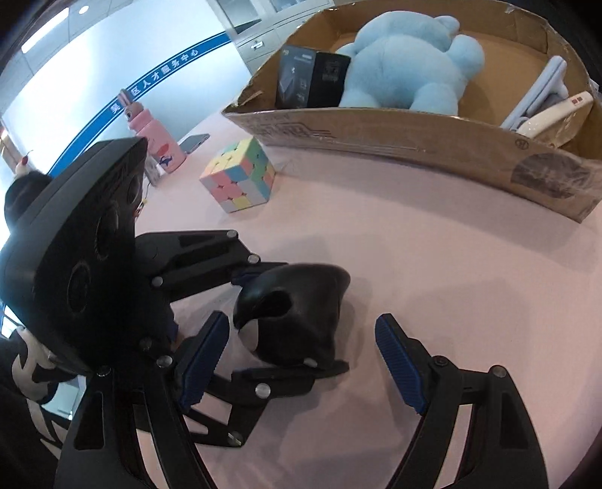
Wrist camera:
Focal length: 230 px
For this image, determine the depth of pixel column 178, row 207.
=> 0.313 meters
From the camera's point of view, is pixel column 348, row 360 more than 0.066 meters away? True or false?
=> true
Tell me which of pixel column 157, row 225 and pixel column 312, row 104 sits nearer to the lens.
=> pixel column 312, row 104
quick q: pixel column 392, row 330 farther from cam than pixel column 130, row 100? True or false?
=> false
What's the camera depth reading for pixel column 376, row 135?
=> 0.157 meters
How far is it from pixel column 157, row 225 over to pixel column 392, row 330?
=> 0.356 meters
